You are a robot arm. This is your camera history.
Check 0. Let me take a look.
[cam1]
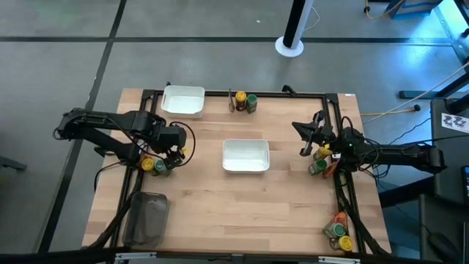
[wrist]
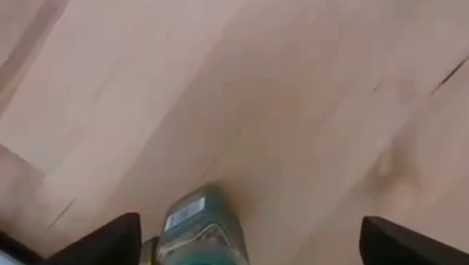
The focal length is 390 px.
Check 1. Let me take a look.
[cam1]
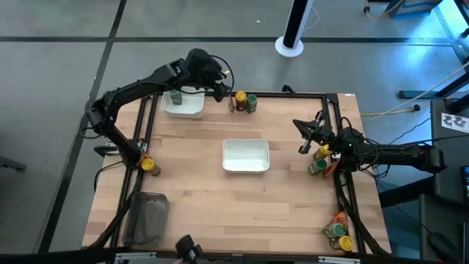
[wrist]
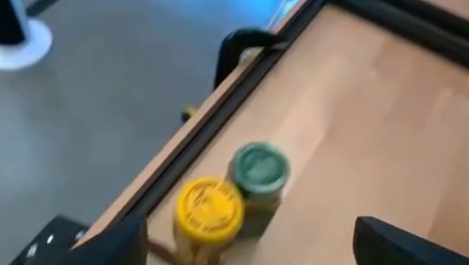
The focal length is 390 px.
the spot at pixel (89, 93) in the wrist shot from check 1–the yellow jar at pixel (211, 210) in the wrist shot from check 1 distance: 136.8 centimeters
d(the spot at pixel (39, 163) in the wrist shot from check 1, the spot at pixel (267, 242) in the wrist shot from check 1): 116.7 centimeters
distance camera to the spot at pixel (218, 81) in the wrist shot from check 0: 27.6 centimeters
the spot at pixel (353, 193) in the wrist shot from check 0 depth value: 29.8 centimeters
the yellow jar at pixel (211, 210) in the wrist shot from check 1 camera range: 27.0 centimeters
